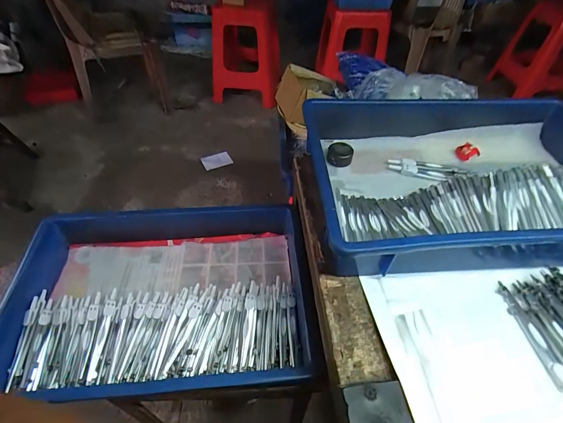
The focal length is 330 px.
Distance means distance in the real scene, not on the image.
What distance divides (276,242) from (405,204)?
258mm

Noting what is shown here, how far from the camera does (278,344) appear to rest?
1.558 ft

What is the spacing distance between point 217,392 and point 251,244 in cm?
24.7

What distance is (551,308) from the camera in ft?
1.128

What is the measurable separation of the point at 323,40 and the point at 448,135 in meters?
1.025

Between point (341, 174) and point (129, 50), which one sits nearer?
point (341, 174)

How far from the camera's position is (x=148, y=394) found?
0.387 metres

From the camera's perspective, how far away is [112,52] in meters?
1.895

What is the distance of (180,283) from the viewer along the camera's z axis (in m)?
0.558

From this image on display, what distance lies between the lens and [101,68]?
2.076 m

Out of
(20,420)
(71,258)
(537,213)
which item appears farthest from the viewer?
(71,258)

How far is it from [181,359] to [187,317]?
5.6cm

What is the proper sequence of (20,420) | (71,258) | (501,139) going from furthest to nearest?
(71,258)
(501,139)
(20,420)

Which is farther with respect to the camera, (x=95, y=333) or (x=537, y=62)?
(x=537, y=62)

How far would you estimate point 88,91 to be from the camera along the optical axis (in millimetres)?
2377

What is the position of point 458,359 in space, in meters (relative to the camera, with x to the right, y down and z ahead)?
(0.170, 0.142, 0.319)

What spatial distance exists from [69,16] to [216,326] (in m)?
2.426

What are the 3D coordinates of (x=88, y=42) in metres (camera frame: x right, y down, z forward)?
(-1.217, -1.062, 2.033)

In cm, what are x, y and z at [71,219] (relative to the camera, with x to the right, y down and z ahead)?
(-36.6, 1.4, 56.9)

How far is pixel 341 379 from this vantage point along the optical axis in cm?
30.6

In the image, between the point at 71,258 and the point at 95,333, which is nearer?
the point at 95,333

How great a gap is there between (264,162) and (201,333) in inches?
50.19

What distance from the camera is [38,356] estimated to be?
46.8 centimetres
